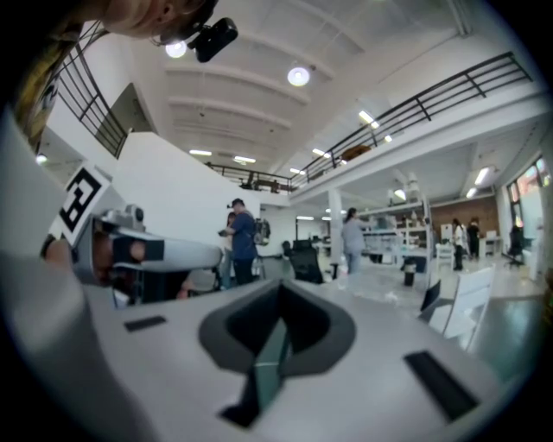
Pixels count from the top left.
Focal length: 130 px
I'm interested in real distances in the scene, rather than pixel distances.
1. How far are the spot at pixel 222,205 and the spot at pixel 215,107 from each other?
454 centimetres
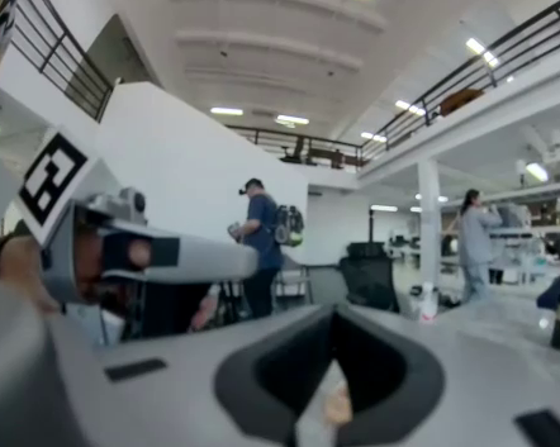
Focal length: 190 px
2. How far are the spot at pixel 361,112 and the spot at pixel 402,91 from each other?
145 centimetres
